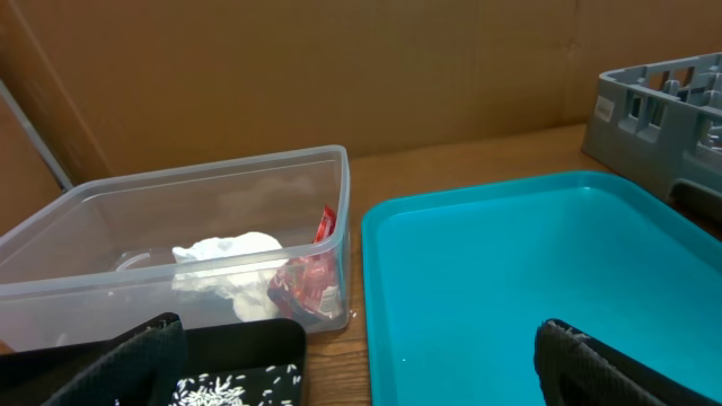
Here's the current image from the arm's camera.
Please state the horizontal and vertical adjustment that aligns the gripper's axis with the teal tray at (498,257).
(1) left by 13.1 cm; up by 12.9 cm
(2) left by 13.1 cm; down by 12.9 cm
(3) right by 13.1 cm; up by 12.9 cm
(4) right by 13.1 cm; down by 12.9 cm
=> 4
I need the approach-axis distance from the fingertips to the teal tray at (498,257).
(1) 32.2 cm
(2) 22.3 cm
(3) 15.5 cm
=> 2
